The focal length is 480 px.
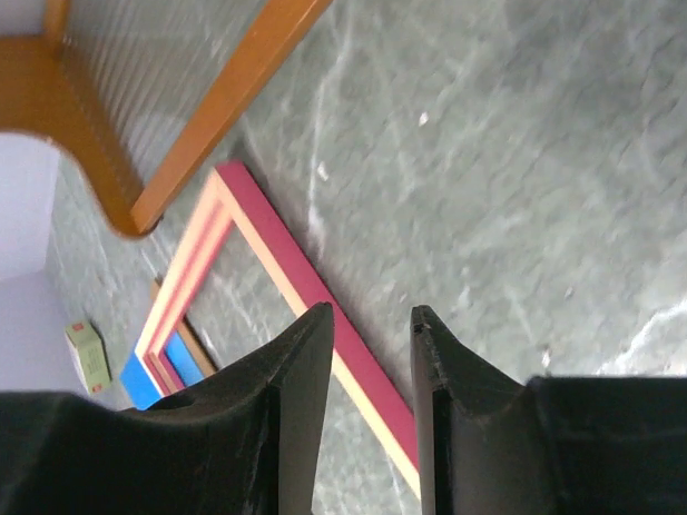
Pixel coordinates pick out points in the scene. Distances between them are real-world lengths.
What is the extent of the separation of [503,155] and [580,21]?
0.053 metres

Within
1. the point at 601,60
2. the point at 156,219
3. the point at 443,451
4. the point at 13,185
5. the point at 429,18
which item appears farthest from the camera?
the point at 13,185

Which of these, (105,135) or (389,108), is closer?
(389,108)

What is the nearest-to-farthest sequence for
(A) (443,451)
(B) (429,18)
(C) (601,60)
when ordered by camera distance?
(A) (443,451) → (C) (601,60) → (B) (429,18)

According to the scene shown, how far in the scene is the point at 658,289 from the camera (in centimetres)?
16.0

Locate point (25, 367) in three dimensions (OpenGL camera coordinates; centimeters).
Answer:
(-52.2, -18.2, -84.7)

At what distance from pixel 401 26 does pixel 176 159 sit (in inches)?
8.64

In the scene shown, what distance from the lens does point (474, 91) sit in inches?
7.31

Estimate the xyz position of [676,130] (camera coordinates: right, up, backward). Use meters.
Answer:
(0.104, 0.040, -0.140)

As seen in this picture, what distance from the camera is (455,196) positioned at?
209 mm

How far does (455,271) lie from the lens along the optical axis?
0.735 feet

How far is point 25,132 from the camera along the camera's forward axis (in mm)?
409

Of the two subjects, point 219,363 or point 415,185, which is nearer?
point 415,185

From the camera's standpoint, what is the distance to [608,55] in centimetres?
14.7

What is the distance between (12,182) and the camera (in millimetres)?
617

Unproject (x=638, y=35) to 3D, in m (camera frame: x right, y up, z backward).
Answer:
(0.091, 0.069, -0.139)

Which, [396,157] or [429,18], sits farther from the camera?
[396,157]

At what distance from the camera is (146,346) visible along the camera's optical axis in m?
0.555

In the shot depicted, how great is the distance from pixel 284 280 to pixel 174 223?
178 mm

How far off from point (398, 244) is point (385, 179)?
1.32 inches

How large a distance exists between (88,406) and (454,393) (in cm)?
5.3

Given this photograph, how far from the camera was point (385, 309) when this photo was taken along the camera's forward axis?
0.269 meters

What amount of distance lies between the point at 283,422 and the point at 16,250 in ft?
2.852
